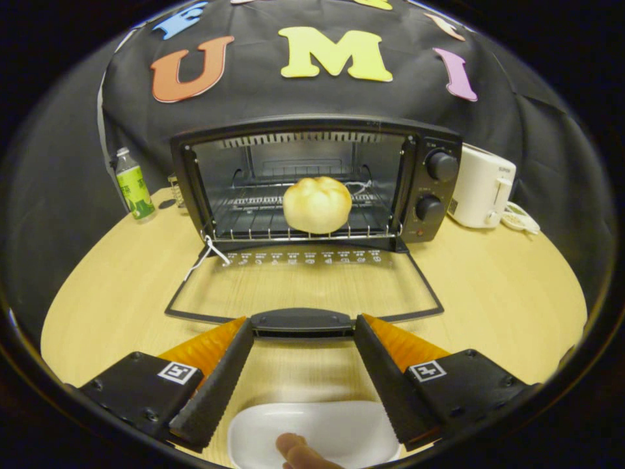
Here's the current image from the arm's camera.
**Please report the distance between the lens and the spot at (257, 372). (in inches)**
The depth is 5.7 in.

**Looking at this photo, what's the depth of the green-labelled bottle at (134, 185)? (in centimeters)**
The green-labelled bottle at (134, 185) sits about 32.7 cm away.

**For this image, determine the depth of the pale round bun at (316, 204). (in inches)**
Roughly 7.8 in.

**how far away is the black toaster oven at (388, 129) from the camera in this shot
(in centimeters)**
It's 17.8 cm away.

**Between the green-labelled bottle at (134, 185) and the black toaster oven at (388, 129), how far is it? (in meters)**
About 0.481 m, straight-line.

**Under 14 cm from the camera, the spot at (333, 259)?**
No.

